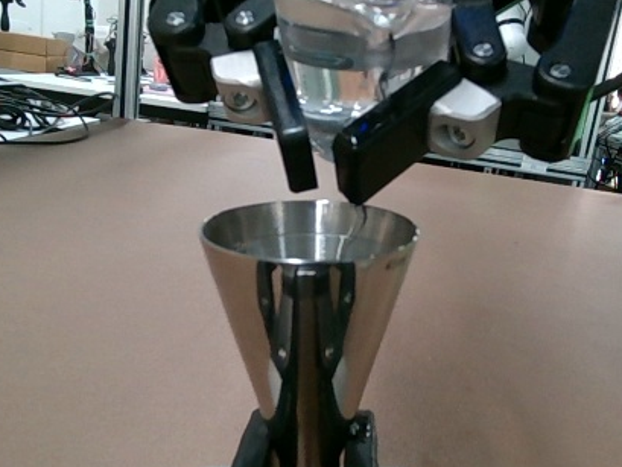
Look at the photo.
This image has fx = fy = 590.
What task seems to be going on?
Pouring clear liquid into a metal cup
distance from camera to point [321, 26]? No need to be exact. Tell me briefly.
Point [321, 26] appears at a camera distance of 15 centimeters.
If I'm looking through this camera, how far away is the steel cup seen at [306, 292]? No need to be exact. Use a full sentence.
Seen from the camera, the steel cup seen at [306, 292] lies at a depth of 11 centimeters.
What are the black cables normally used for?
They are normally used to carry power or data between devices.
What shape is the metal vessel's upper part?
It is a cone that widens toward its round, open rim.
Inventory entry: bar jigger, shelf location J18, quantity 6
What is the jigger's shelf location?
J18
